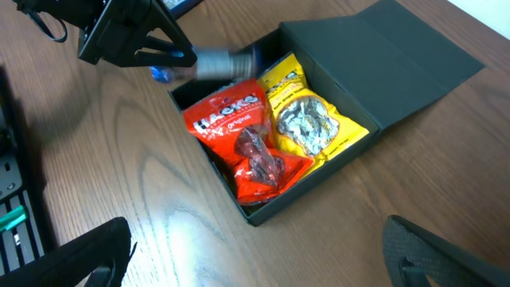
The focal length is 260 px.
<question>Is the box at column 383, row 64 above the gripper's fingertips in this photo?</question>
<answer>yes</answer>
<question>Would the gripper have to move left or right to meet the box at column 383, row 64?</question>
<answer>right</answer>
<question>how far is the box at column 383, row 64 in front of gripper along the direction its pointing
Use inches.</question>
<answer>12.4 in</answer>
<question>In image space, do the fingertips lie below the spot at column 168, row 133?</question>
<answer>yes</answer>
